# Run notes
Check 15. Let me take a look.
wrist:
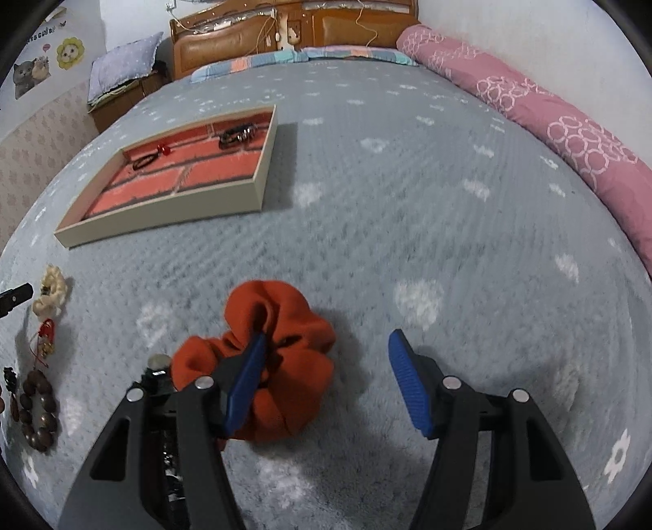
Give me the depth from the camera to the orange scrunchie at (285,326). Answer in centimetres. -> ~11.5 cm
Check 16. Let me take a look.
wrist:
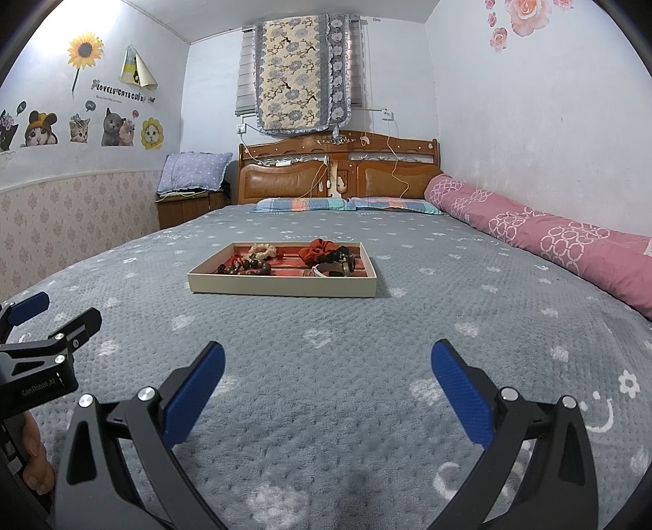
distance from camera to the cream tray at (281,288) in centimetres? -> ~39.8 cm
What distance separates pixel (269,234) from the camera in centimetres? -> ~90.9 cm
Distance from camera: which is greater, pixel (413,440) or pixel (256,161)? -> pixel (256,161)
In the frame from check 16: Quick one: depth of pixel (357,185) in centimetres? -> ~197.1 cm
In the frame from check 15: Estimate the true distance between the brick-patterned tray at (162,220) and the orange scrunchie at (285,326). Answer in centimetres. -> ~19.4 cm
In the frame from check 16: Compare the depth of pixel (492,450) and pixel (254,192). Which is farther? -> pixel (254,192)
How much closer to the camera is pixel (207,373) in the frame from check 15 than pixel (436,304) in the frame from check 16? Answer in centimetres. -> 25.5 cm
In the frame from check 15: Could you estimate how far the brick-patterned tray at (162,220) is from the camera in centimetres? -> ~21.5 cm
